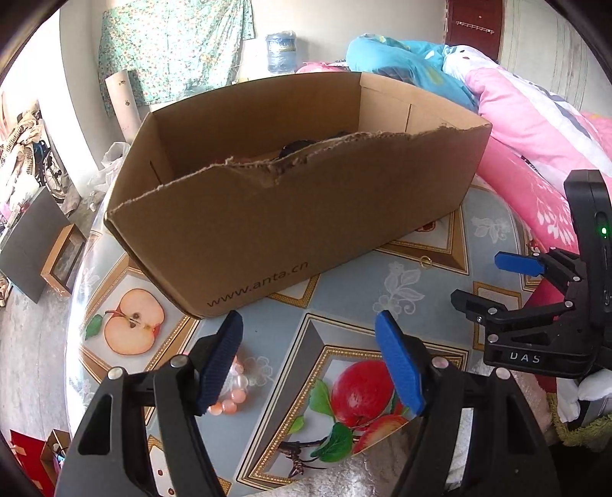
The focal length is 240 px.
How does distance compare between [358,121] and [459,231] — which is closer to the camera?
[459,231]

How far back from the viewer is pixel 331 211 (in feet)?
0.44

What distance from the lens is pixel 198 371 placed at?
71mm

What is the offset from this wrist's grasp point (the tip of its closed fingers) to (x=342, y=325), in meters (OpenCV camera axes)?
(0.026, 0.013, 0.032)

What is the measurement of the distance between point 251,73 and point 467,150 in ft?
6.96

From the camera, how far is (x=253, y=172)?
0.300 feet

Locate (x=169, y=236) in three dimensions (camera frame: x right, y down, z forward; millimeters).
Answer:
(-63, -10, 95)

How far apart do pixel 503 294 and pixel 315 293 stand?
0.602 feet

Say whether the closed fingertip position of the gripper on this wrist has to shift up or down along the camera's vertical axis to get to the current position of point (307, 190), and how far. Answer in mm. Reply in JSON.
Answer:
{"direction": "up", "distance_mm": 68}

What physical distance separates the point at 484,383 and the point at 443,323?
0.10m

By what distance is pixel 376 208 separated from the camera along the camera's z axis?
0.503 ft

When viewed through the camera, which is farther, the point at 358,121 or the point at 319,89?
the point at 358,121

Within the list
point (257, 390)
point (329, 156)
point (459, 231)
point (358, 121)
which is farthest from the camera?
point (358, 121)

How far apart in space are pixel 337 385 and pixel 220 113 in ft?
1.00

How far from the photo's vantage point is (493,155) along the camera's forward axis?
0.949 ft

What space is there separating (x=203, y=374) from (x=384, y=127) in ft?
1.13

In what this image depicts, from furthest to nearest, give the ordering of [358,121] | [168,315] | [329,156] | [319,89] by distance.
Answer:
[358,121]
[319,89]
[168,315]
[329,156]

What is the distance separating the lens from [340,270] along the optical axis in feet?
0.62

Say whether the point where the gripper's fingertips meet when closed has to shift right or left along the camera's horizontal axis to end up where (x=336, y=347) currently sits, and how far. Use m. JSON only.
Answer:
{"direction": "right", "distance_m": 0.021}

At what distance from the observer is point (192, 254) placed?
0.359 ft

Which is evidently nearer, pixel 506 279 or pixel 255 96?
pixel 506 279

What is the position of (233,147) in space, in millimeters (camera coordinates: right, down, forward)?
(-97, -146, 277)

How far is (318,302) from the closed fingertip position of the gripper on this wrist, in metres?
0.04

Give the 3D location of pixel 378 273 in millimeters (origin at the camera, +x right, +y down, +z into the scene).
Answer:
(59, 13, 188)

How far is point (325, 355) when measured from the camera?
149 mm

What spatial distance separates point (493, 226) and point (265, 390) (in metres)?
0.28

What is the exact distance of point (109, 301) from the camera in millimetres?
166
